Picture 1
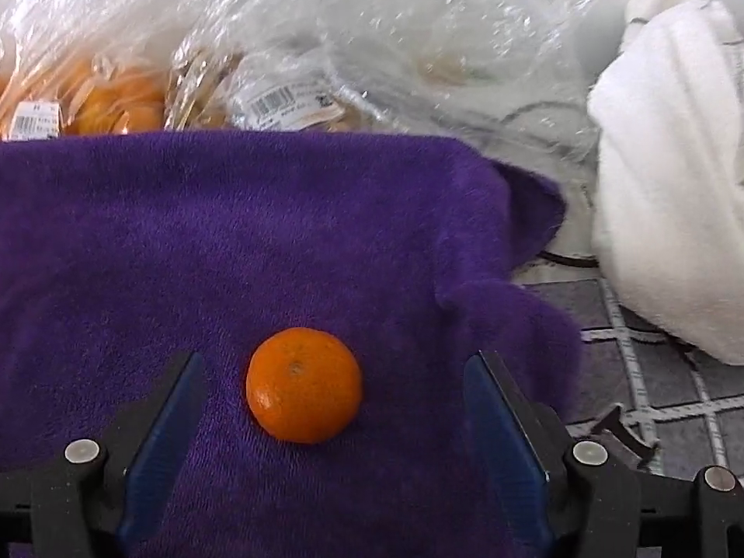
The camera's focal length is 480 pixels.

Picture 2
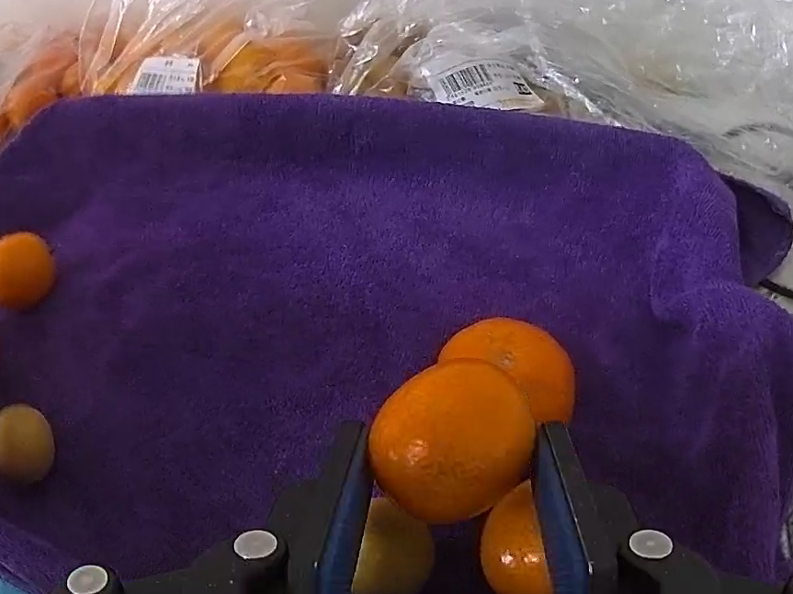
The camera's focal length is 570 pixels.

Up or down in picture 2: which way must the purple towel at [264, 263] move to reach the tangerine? Down
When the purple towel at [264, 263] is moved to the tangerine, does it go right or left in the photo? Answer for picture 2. Right
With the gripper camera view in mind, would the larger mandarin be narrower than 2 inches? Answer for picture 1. Yes
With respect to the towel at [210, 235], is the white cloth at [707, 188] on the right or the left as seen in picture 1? Right
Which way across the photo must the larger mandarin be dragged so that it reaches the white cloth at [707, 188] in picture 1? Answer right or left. Right
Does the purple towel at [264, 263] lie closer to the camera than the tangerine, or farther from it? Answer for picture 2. Farther
